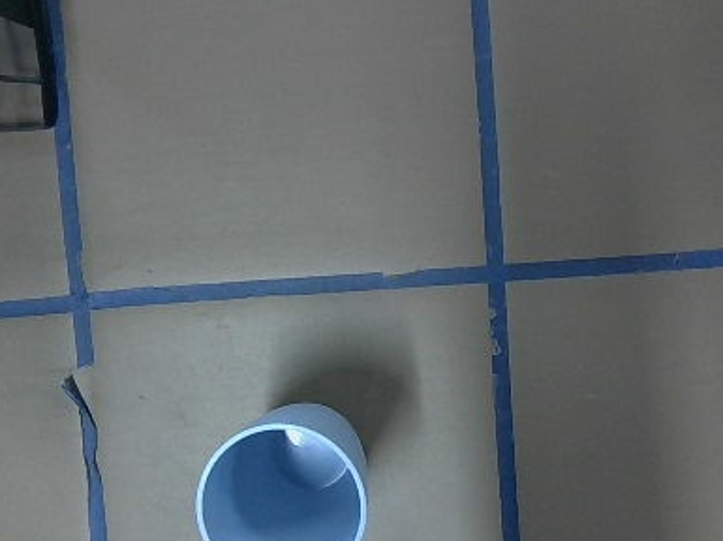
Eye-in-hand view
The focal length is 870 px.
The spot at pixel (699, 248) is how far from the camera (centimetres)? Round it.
48 centimetres
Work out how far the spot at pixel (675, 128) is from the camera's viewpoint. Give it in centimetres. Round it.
48 centimetres
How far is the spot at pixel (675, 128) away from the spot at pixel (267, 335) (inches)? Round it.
10 inches
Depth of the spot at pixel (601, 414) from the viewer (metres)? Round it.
0.49 metres
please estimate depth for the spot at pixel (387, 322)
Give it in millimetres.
497 millimetres
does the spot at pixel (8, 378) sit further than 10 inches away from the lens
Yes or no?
yes
